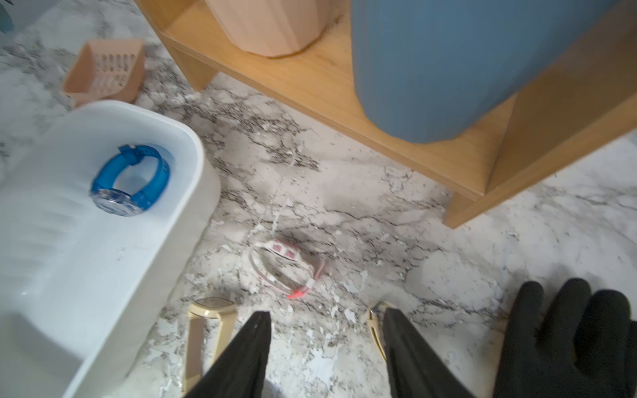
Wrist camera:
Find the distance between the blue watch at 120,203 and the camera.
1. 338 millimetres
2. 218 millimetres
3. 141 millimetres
2.
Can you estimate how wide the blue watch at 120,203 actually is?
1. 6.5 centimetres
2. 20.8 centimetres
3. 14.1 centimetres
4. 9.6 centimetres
1.
